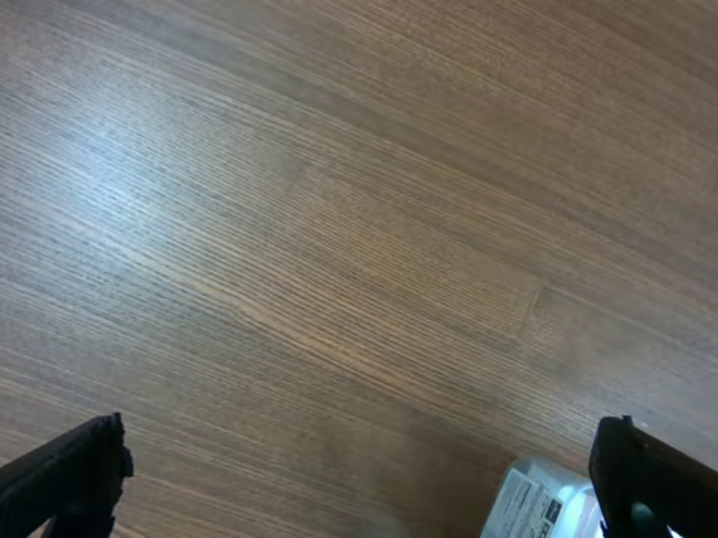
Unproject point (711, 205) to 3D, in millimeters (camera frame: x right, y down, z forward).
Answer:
(248, -45, 337)

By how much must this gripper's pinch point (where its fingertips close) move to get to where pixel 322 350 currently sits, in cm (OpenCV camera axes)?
(-2.1, 1.3, 18.5)

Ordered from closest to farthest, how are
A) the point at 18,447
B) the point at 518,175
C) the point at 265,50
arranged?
the point at 18,447 < the point at 265,50 < the point at 518,175

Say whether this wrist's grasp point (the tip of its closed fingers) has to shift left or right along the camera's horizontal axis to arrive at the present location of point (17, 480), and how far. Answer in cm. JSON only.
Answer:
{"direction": "left", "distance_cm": 4.8}

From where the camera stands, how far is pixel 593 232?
0.319 metres

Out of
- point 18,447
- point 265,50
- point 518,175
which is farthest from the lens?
point 518,175

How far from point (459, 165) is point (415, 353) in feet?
0.398

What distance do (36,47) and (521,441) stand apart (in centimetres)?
36.3

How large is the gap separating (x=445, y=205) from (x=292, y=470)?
18.0cm

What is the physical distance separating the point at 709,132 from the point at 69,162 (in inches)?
16.53

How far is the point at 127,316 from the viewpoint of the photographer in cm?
26.4

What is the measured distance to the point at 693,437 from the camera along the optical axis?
12.42 inches

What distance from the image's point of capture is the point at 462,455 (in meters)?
0.288

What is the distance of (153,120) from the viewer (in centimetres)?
27.8

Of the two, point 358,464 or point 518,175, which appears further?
point 518,175

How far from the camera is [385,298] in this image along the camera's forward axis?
0.290 meters

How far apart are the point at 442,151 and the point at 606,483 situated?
24.5cm

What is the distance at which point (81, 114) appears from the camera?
0.271 meters

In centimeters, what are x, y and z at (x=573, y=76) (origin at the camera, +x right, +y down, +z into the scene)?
(14.6, -13.1, 32.8)

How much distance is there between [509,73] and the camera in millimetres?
320

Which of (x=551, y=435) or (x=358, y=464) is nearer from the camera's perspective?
(x=358, y=464)

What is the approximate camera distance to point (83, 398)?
10.08 inches

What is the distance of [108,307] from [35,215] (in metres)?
0.063

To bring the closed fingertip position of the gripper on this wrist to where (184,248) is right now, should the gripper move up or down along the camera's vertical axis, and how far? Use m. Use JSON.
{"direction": "up", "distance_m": 0.045}

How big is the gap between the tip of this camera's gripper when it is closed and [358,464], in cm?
19.7

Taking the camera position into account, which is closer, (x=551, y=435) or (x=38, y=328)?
(x=38, y=328)

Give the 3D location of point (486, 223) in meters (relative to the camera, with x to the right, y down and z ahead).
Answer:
(0.081, -0.029, 0.306)
